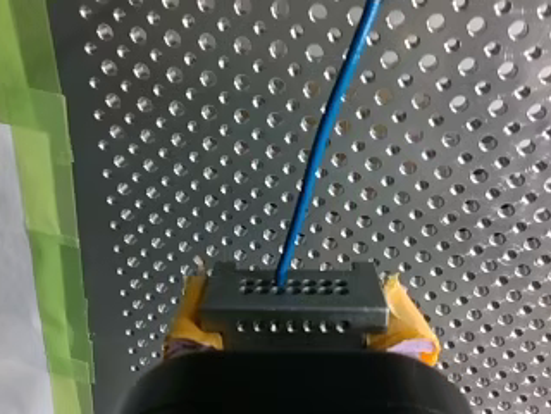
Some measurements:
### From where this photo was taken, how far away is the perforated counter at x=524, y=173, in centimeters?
29.0 centimeters.

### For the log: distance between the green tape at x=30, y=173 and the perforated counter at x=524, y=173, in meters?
0.313 meters.

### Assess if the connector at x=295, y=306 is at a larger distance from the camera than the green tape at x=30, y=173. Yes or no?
No.

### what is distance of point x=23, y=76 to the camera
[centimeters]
32.2 centimeters.

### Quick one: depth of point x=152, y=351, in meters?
0.419 meters.

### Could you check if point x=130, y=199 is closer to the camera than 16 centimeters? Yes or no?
No.

